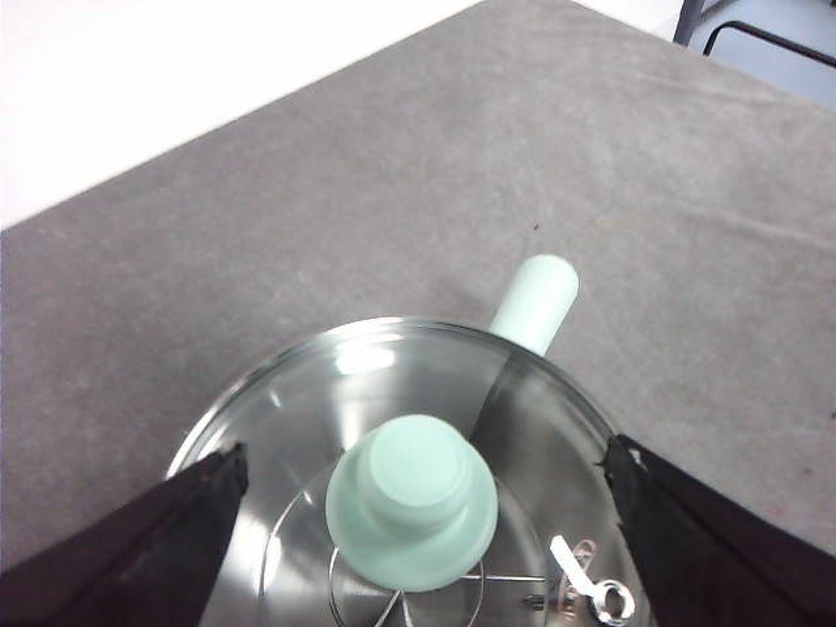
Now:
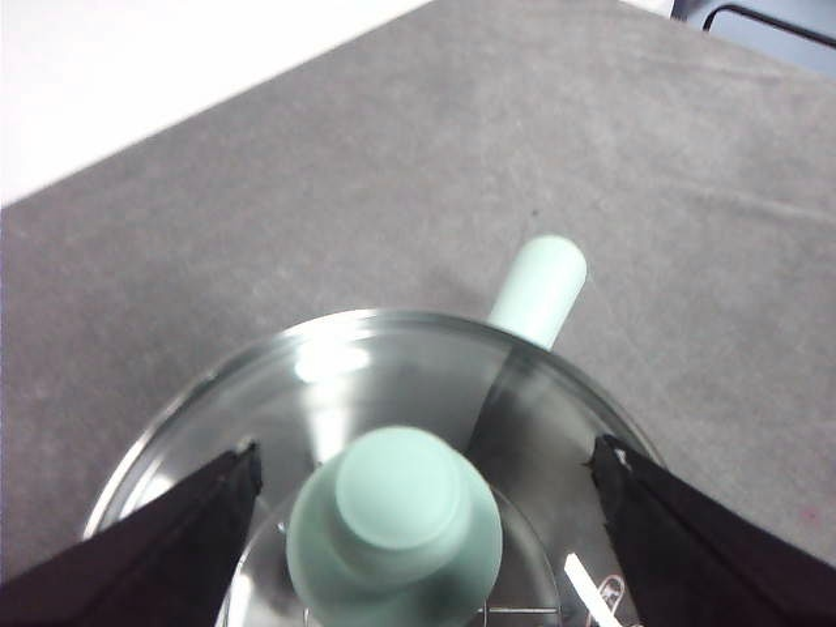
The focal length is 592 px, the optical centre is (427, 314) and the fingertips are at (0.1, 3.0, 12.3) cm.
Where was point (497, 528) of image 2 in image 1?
[493, 498]
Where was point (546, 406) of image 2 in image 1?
[540, 406]
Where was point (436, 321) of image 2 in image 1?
[447, 329]
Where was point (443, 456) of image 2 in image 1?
[453, 439]
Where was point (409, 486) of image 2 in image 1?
[426, 459]
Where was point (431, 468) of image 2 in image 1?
[444, 447]
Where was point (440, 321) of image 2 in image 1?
[450, 329]
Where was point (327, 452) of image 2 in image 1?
[351, 436]
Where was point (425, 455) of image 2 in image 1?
[439, 437]
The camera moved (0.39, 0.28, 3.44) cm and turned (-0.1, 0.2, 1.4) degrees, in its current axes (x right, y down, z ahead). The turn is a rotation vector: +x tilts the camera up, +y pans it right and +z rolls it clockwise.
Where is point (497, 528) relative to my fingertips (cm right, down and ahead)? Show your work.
Match in image 1: (493, 498)
Lens distortion: small
Without the rotation = (493, 498) rotated by (0.1, -0.2, -1.4) degrees = (495, 495)
Shift in y = 495 - 528 = -33 px
Pixels from centre = 495 - 314 = 181 px
Depth = (focal length · move down - pixels from centre · move ahead) / shift = (592 · 0.28 - 181 · 3.44) / (-33) = (165.76 - 622.64) / (-33) = -456.88 / (-33) = 13.8 cm
Right of the camera = (x - centre x) · depth / focal length = (497 - 427) · 13.8 / 592 = 1.6 cm
Down from the camera = (y - centre y) · depth / focal length = (528 - 314) · 13.8 / 592 = 5.0 cm
From the fingertips = (right, down, depth) - fingertips = (1.6, 5.0, 13.8) - (0.1, 3.0, 12.3) = (1.5, 2.0, 1.5) cm
Would closing now pinch that exact spot? no
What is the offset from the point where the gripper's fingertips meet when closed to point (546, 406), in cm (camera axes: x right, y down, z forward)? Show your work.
Match in image 1: (540, 406)
Lens distortion: small
Without the rotation = (540, 406) rotated by (0.1, -0.2, -1.4) degrees = (540, 402)
Shift in x = 540 - 546 = -6 px, too small to triangulate
Estimated depth ≈ 18.3 cm
Right of the camera = (x - centre x) · depth / focal length = (546 - 427) · 18.3 / 592 = 3.7 cm
Down from the camera = (y - centre y) · depth / focal length = (406 - 314) · 18.3 / 592 = 2.8 cm
From the fingertips = (right, down, depth) - fingertips = (3.7, 2.8, 18.3) - (0.1, 3.0, 12.3) = (3.6, -0.2, 6.0) cm
Would closing now pinch that exact spot? no
